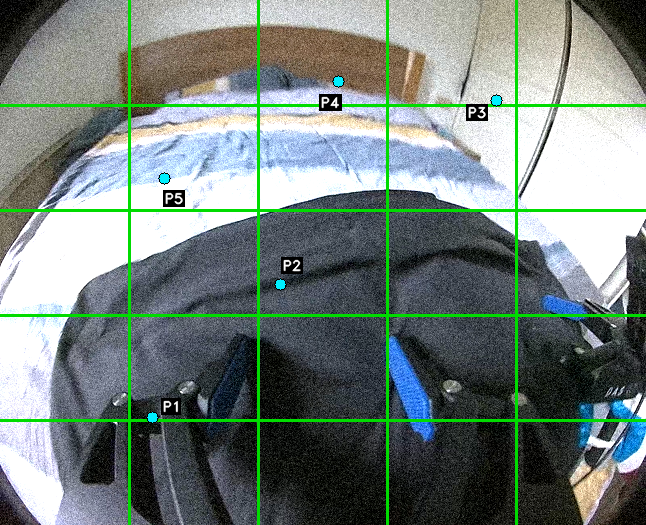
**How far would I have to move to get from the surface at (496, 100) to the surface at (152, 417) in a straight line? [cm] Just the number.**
212.8

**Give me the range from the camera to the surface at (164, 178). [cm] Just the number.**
45.2

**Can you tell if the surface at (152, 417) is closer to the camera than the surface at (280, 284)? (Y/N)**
Y

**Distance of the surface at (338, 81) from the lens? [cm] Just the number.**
117.3

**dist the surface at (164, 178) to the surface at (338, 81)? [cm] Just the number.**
127.2

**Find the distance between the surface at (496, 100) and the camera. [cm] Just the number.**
111.0

